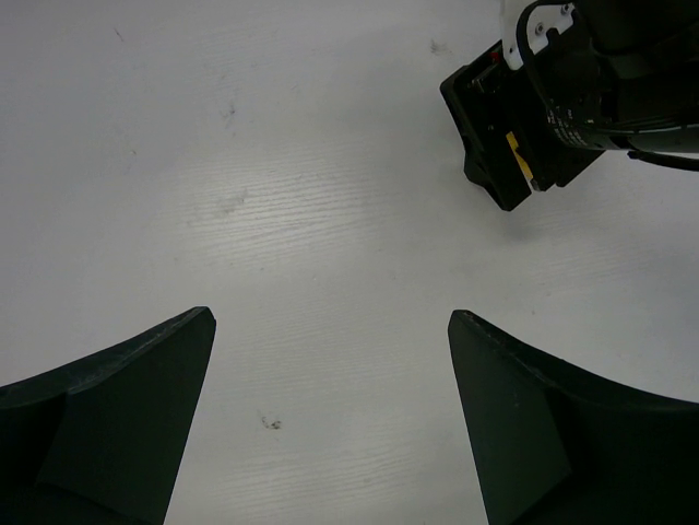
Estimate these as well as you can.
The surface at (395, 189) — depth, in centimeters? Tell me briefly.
Estimated at 37 cm.
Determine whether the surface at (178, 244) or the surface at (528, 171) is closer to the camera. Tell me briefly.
The surface at (528, 171) is nearer.
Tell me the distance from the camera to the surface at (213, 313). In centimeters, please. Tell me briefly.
36 cm, roughly.
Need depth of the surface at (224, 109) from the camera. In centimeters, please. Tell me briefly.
Somewhere near 38 cm.
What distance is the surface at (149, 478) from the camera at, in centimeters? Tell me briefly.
It's roughly 10 cm from the lens.
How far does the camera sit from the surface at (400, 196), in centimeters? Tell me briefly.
Estimated at 37 cm.
